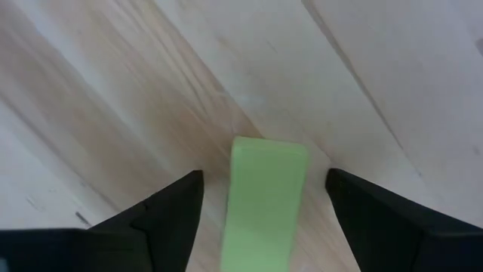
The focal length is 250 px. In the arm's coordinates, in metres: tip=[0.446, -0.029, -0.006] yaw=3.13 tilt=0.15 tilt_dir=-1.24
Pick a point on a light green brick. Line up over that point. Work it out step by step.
Light green brick: at (263, 200)
Going straight down, the gripper lands at: (266, 181)
Error right in the image ≈ -0.001 m
Error up in the image ≈ -0.006 m
Image right, in the arm's axes = (cos(yaw), sin(yaw)) = (cos(3.13), sin(3.13)) = (-1.000, 0.012)
Image up, in the arm's axes = (-sin(yaw), cos(yaw)) = (-0.012, -1.000)
Move = error right · image right + error up · image up = -0.001 · (-1.000, 0.012) + (-0.006) · (-0.012, -1.000) = (0.001, 0.006) m
New position = tip + move = (0.446, -0.029) + (0.001, 0.006) = (0.447, -0.023) m
Distance to move = √(0.001² + 0.006²) = 0.006 m
Already lined up (within 0.02 m)? 0.006 < 0.02, so yes
